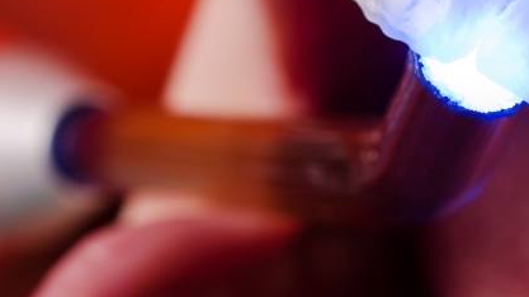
distance the spot at pixel 279,142 to the amber light guide @ 291,156	0.2 cm
distance from camera to the spot at pixel 152,174	17.9 cm
the amber light guide camera range	16.2 cm
depth of the spot at pixel 239,55	17.9 cm
the spot at pixel 239,55 → the spot at pixel 48,154 length	3.4 cm
